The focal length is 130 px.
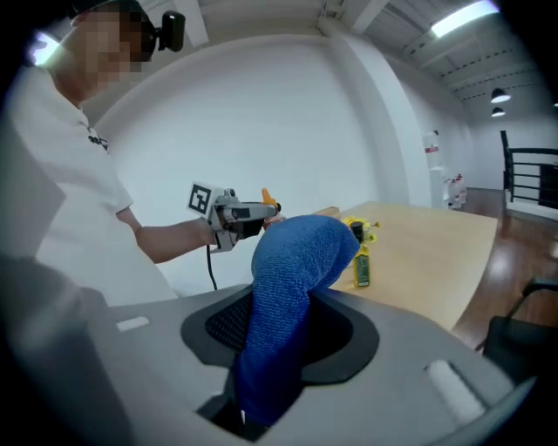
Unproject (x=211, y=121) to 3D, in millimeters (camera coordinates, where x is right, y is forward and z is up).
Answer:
(-521, 793, 758)

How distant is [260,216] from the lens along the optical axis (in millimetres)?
252

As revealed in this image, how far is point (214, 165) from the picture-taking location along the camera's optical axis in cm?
86.4

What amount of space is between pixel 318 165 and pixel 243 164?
0.580 metres

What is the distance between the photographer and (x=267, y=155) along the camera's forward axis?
0.909 meters

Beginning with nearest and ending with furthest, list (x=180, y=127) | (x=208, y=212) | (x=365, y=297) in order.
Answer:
(x=208, y=212), (x=365, y=297), (x=180, y=127)

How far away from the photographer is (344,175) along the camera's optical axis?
1032 mm

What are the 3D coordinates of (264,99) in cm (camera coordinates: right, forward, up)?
(-12.2, 81.7, 95.9)

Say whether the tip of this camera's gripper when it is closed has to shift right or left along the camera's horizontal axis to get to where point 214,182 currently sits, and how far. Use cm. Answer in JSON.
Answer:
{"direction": "left", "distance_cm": 46.8}

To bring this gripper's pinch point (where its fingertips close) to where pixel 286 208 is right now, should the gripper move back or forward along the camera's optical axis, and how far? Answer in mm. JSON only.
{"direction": "forward", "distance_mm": 900}

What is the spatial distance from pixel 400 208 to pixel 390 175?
0.548 metres

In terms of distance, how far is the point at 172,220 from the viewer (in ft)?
2.889

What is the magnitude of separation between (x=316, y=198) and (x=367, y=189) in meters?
0.540

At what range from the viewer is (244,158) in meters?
0.890

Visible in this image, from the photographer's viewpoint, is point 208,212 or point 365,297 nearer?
point 208,212

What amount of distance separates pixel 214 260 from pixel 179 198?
0.559 m

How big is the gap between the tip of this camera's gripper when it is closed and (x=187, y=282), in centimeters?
130.6

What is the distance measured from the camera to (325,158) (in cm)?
98.0

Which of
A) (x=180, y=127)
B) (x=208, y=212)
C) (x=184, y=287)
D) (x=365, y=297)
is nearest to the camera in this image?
(x=208, y=212)

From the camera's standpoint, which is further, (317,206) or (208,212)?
(317,206)

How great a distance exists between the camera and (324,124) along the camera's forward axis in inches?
36.35

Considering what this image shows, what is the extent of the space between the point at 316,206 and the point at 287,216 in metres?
0.250

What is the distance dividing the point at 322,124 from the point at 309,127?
0.123m

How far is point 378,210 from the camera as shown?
826 mm

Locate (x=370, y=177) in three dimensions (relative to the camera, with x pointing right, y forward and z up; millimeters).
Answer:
(863, 1073, 417)

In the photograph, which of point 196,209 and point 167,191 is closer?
point 196,209

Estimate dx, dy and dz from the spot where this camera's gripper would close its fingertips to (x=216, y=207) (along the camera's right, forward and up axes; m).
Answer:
(-0.119, 0.141, 0.080)
